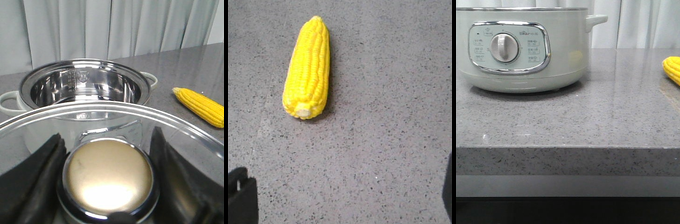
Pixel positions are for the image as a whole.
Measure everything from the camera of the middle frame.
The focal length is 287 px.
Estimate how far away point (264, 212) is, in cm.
27.4
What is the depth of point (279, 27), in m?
0.463
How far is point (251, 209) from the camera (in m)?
0.111
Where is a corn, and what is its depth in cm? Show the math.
Location: (308, 70)
Edges: (289, 64), (330, 71)
Span in pixels = √((330 − 289)² + (71 − 64)²) = 42 px
Physical span ≈ 5.1 cm
Depth = focal length × physical span / span in pixels = 287 × 5.1 / 42 = 34.8 cm
